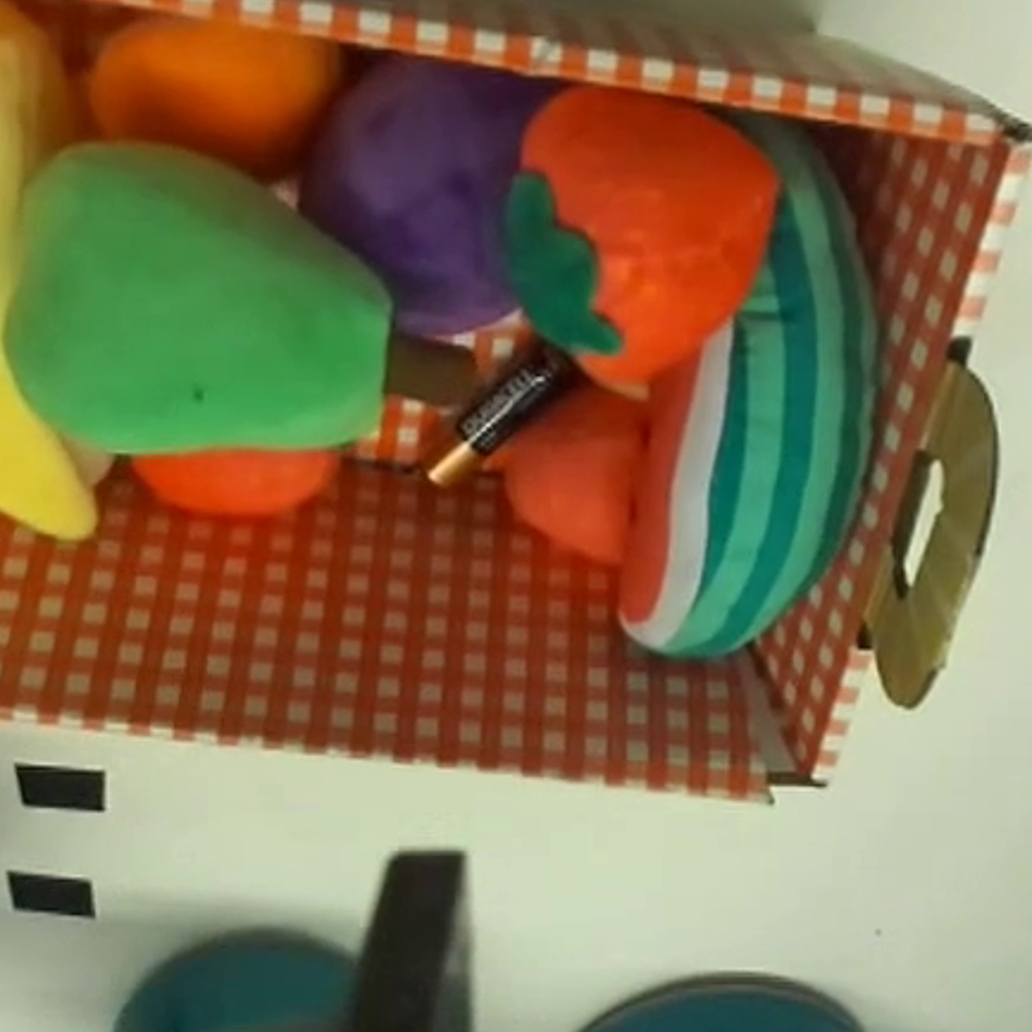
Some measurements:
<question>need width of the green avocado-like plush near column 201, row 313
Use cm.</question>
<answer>7.3 centimeters</answer>
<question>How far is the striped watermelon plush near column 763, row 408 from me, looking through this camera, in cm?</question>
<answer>37.0 centimeters</answer>
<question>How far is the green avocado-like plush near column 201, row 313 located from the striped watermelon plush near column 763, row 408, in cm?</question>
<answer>11.7 centimeters</answer>
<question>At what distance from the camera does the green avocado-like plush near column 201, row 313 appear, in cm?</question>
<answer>34.6 centimeters</answer>
